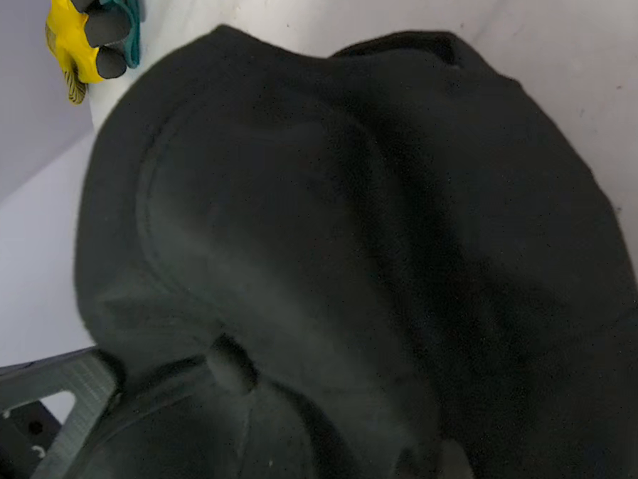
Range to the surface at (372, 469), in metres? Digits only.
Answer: 0.104
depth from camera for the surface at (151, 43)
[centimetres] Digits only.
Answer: 40.2
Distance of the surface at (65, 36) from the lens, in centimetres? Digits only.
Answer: 48.3
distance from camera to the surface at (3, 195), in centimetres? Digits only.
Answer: 59.3
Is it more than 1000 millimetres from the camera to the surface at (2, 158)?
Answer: No
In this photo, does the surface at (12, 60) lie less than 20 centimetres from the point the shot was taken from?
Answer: No
